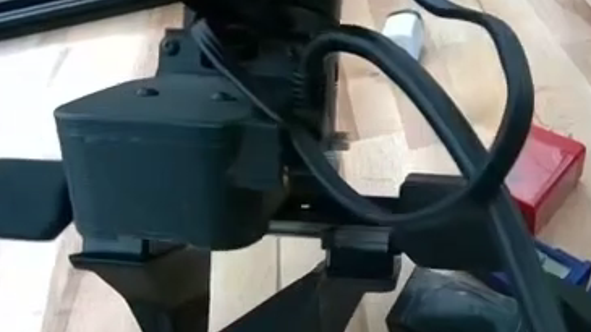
The surface at (12, 308) — depth? Round it.

Approximately 33 centimeters.

The surface at (502, 10) — depth? Round it.

Approximately 43 centimeters.

The surface at (136, 44) — depth? Round it.

Approximately 54 centimeters.

The surface at (177, 232) — depth? Round it.

Approximately 13 centimeters.

The surface at (577, 237) — depth? Round it.

Approximately 26 centimeters.

